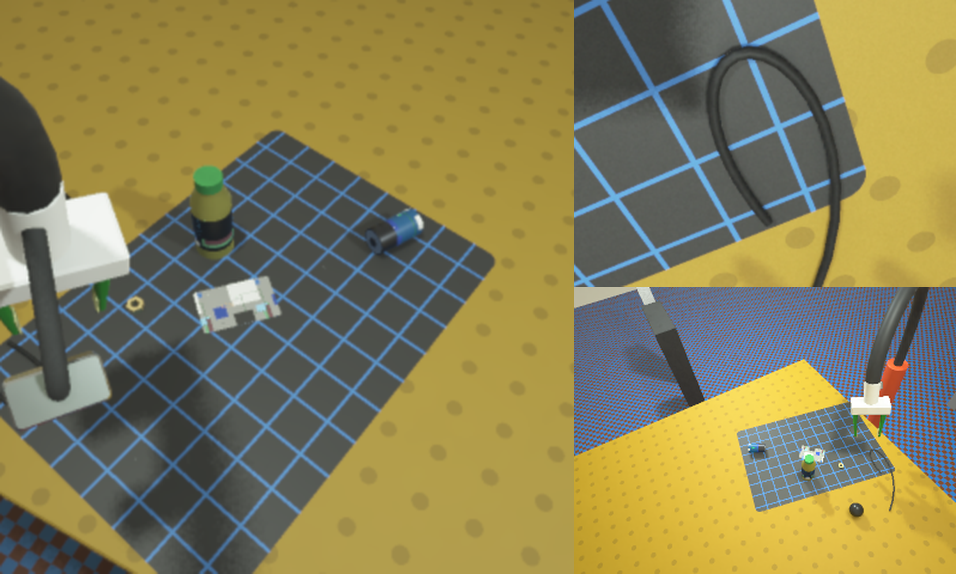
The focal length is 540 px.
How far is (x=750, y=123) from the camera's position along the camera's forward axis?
0.812 feet

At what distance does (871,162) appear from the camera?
27.5cm

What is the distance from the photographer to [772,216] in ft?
0.925

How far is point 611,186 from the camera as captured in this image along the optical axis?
0.250 m

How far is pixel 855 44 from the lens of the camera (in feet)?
0.778

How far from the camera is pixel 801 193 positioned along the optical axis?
0.908 feet
